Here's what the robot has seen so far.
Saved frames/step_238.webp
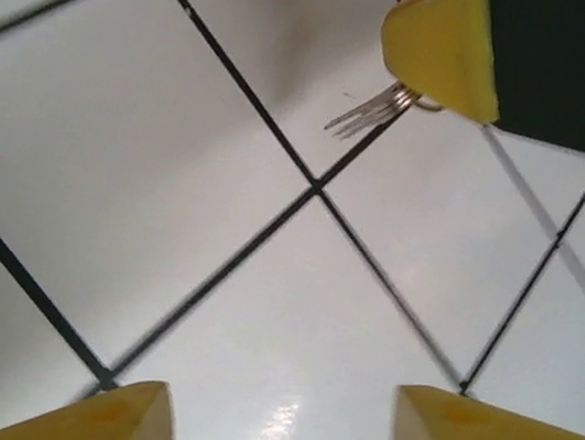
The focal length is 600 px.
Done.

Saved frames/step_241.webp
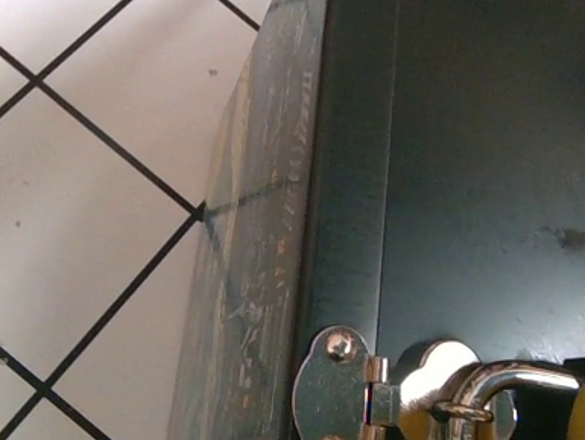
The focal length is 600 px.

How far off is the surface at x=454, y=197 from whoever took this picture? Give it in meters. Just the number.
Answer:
0.116
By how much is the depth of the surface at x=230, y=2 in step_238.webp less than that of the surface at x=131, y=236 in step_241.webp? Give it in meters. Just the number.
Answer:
0.054
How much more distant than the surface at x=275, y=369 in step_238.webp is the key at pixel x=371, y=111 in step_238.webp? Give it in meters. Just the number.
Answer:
0.046
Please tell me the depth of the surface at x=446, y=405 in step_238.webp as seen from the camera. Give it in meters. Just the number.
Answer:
0.083
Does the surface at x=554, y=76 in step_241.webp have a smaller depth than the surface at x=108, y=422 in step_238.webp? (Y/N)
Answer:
N.
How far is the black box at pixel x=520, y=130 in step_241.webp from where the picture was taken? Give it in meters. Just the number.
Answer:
0.124
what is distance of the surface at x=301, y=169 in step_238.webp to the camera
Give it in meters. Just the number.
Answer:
0.221
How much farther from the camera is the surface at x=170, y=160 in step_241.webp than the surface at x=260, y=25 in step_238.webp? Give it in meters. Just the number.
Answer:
0.062
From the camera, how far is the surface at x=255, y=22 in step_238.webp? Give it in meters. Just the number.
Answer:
0.224
